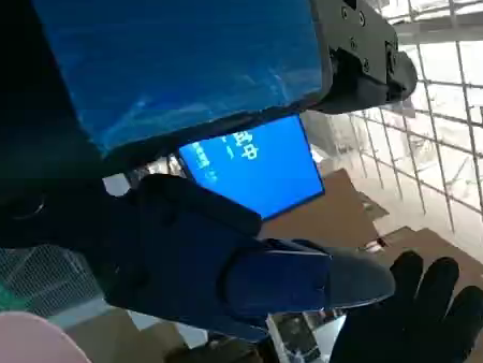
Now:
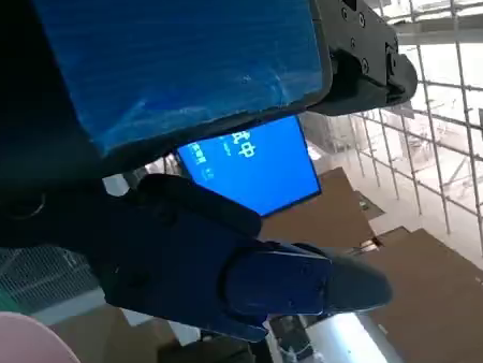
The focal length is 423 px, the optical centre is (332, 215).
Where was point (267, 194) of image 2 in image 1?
[271, 196]
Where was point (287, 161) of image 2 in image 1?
[289, 163]
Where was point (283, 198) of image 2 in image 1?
[287, 199]
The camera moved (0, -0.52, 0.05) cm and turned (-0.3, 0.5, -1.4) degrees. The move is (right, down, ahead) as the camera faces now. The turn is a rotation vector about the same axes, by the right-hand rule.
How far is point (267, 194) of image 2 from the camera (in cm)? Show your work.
In image 1: (271, 196)
Lens distortion: small
Corrected for the turn = (271, 196) rotated by (0.3, -0.5, 1.4) degrees = (268, 192)
Disparity in y = 192 - 194 = -2 px, too small to triangulate
Depth by eye ≈ 125.8 cm
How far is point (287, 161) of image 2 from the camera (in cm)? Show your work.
In image 1: (289, 163)
Lens distortion: small
Corrected for the turn = (289, 163) rotated by (0.3, -0.5, 1.4) degrees = (287, 160)
Disparity in y = 160 - 161 = -1 px, too small to triangulate
Depth by eye ≈ 125.6 cm
